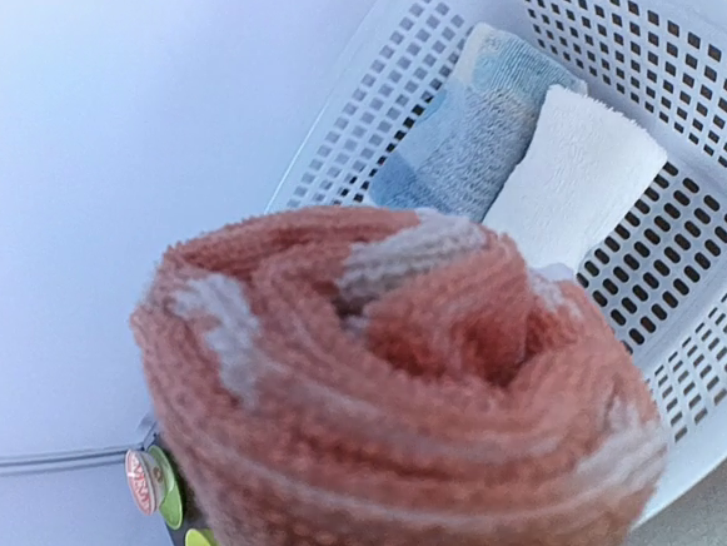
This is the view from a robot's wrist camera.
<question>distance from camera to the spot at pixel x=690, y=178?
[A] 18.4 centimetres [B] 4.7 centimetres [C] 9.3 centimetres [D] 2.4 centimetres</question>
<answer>[A] 18.4 centimetres</answer>
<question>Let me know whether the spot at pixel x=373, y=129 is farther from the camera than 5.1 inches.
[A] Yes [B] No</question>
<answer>[A] Yes</answer>
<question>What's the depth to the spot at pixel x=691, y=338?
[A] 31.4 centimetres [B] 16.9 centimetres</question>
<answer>[B] 16.9 centimetres</answer>
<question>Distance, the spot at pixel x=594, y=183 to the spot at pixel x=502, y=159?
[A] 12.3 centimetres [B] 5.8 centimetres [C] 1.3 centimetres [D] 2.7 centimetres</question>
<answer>[B] 5.8 centimetres</answer>
